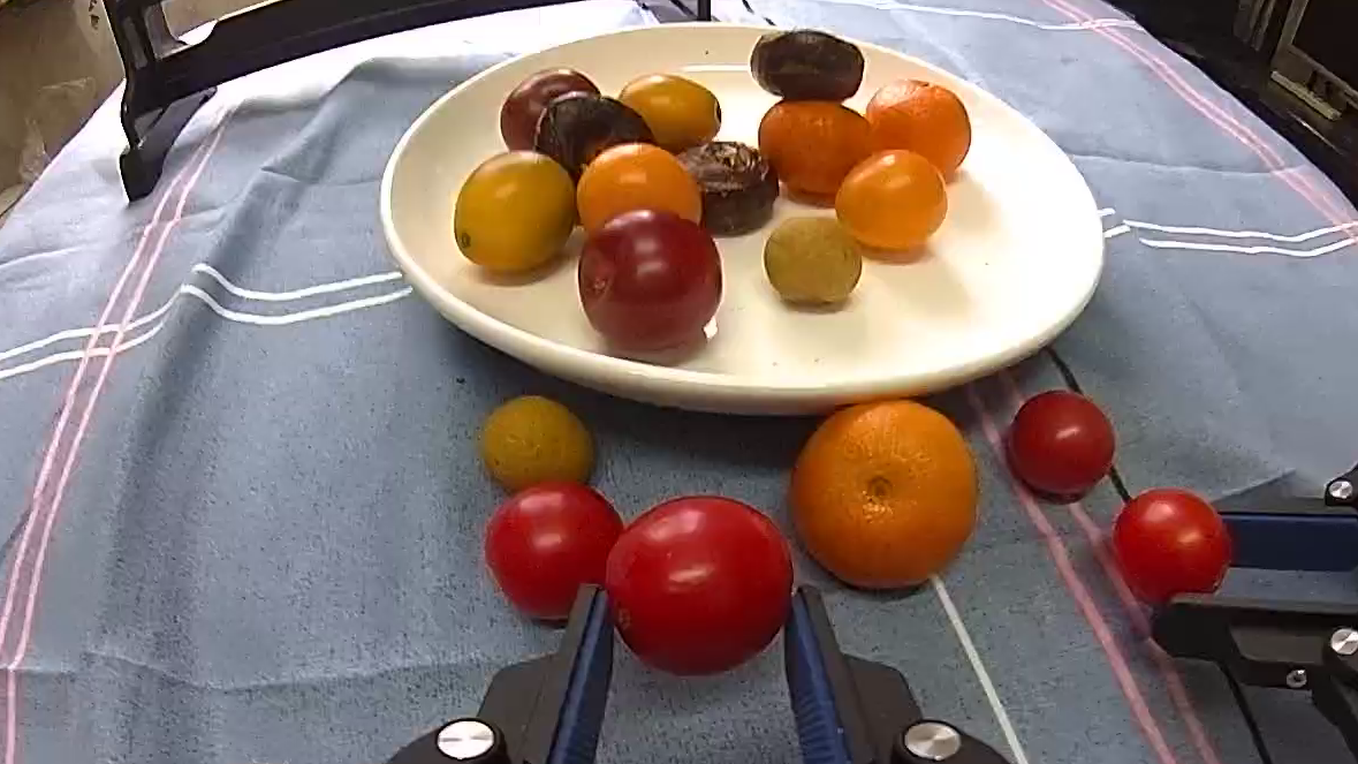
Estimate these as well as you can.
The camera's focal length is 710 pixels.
In this image, which is closer: the orange at (881, 483) or the yellow-orange round fruit at (632, 176)? Use a full sentence.
=> Between the orange at (881, 483) and the yellow-orange round fruit at (632, 176), the lens is nearest to the orange.
I'm about to grab the orange at (881, 483). How wide is it, in metres? Use a full sentence.
=> Measured across, the orange at (881, 483) comes to 0.042 m.
Need the farther of the white plate and the blue cloth from the camera. Use a full sentence.
=> Of the two, the white plate and the blue cloth, the farther is the white plate.
